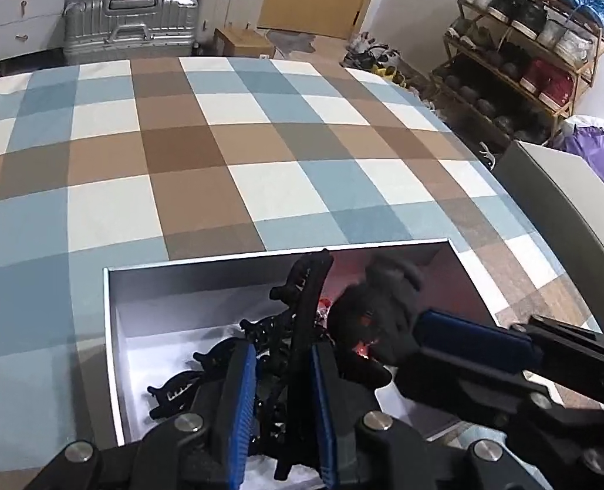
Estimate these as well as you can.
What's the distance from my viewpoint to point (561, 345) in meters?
In camera coordinates, point (561, 345) has a depth of 0.124 m.
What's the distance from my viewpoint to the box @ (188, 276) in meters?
In camera coordinates, the box @ (188, 276) has a depth of 0.146 m.
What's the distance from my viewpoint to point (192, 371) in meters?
In camera coordinates, point (192, 371) has a depth of 0.155 m.
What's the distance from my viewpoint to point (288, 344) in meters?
In camera coordinates, point (288, 344) has a depth of 0.155 m.
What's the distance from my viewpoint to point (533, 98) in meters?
In camera coordinates, point (533, 98) has a depth of 1.103 m.
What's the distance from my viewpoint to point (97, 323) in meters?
In camera coordinates, point (97, 323) has a depth of 0.170 m.
